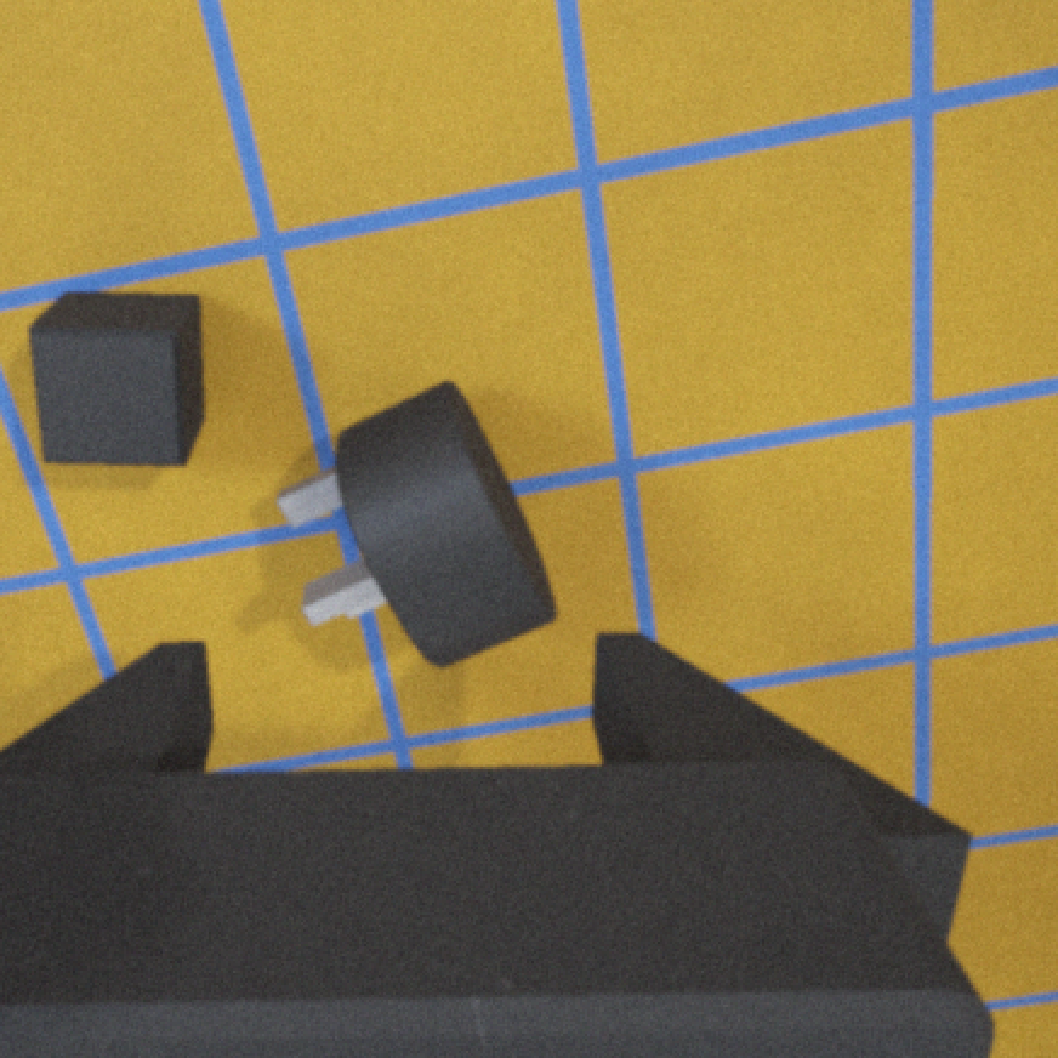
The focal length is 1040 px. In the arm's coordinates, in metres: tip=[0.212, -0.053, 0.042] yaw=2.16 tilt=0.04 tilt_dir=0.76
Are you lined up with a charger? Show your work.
Charger: pixel (428, 530)
Where the gripper would land: (397, 570)
Offset right in the image ~ 0.005 m
Offset up in the image ~ 0.023 m
Image right, in the arm's axes = (cos(yaw), sin(yaw)) = (cos(2.16), sin(2.16)) = (-0.556, 0.831)
Image up, in the arm's axes = (-sin(yaw), cos(yaw)) = (-0.831, -0.556)
Move = offset right * image right + offset up * image up = 0.005 * (-0.556, 0.831) + 0.023 * (-0.831, -0.556) = (-0.022, -0.009) m
Target = tip + move = (0.212, -0.053) + (-0.022, -0.009) = (0.190, -0.062) m
Length of the move = sqrt((-0.022)**2 + (-0.009)**2) = 0.024 m
Lined up (within 0.02 m)? 0.024 >= 0.02, so no
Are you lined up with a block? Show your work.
Block: pixel (120, 377)
Where the gripper would land: (397, 570)
Offset right in the image ~ -0.044 m
Offset up in the image ~ 0.044 m
Image right, in the arm's axes = (cos(yaw), sin(yaw)) = (cos(2.16), sin(2.16)) = (-0.556, 0.831)
Image up, in the arm's axes = (-sin(yaw), cos(yaw)) = (-0.831, -0.556)
Move = offset right * image right + offset up * image up = -0.044 * (-0.556, 0.831) + 0.044 * (-0.831, -0.556) = (-0.012, -0.061) m
Target = tip + move = (0.212, -0.053) + (-0.012, -0.061) = (0.200, -0.114) m
Length of the move = sqrt((-0.012)**2 + (-0.061)**2) = 0.062 m
Lined up (within 0.02 m)? 0.062 >= 0.02, so no
